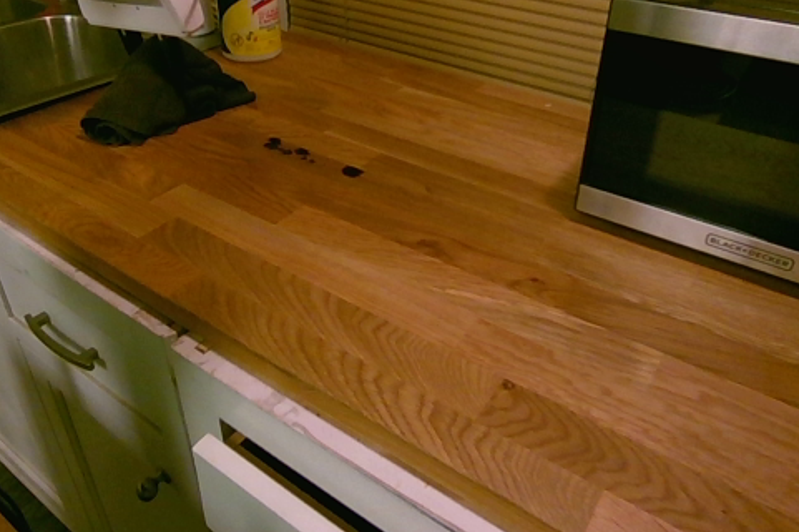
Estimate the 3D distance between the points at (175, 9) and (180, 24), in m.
0.020
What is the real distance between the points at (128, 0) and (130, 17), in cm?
2.3
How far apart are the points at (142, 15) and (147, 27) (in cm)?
1.6
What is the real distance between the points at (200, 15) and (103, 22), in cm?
16.5
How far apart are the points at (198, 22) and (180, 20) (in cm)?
2.6
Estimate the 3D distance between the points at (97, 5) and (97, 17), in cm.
2.0
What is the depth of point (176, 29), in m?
0.831
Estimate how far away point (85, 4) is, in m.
0.898
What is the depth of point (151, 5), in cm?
82.9
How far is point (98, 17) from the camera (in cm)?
90.0
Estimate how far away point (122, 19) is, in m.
0.876
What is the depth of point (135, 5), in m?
0.846
